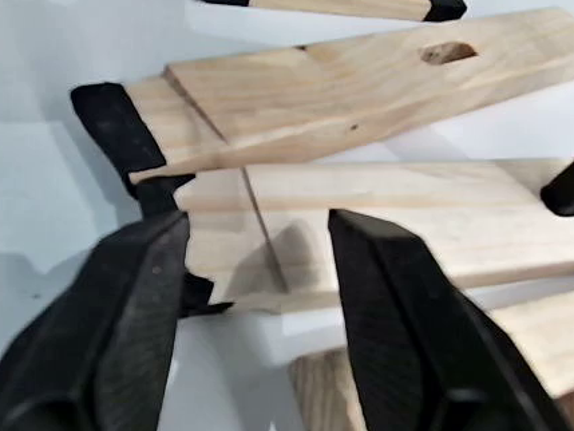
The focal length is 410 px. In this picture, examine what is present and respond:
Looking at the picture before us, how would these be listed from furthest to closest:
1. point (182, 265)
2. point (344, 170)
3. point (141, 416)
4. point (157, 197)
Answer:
point (344, 170) → point (157, 197) → point (182, 265) → point (141, 416)

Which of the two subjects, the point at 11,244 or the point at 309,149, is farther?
the point at 309,149

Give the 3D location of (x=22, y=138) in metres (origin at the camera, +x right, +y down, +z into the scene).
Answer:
(-0.084, -0.024, 0.121)

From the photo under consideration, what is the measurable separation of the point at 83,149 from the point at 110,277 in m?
0.079

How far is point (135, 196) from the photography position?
0.115 m

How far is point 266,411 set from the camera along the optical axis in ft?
0.340

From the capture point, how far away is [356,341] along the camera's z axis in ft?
0.272

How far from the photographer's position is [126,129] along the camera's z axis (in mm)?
118

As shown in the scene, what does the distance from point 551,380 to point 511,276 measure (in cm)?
3.7

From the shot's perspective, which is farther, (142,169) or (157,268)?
(142,169)

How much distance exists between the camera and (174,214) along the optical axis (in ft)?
0.284

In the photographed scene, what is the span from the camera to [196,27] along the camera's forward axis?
0.586 ft

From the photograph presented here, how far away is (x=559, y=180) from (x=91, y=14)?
18.8 centimetres

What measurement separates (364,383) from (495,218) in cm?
9.0

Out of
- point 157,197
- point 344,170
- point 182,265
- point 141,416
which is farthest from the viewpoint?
point 344,170

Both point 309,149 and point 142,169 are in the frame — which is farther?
point 309,149

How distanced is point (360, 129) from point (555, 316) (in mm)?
85

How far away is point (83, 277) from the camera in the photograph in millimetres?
64

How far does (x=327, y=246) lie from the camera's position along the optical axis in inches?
4.66

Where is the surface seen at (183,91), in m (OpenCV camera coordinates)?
(-0.034, -0.041, 0.132)

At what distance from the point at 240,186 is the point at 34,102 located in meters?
0.078

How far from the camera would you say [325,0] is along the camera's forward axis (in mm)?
207

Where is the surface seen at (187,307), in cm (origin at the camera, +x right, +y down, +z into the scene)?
(-2.5, 2.3, 10.2)
